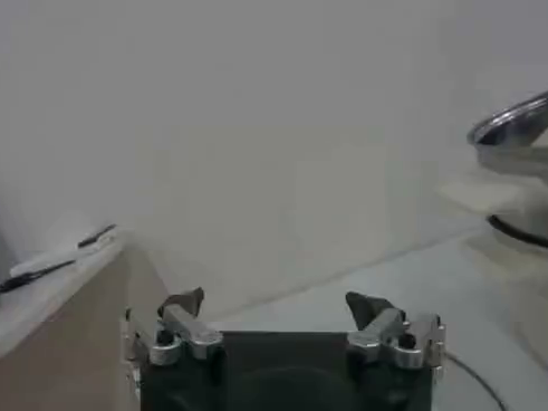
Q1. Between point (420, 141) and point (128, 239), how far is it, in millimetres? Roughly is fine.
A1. ~518 millimetres

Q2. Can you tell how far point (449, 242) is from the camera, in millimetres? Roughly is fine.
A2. ~631 millimetres

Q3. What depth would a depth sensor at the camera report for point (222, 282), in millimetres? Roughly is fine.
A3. ~661 millimetres

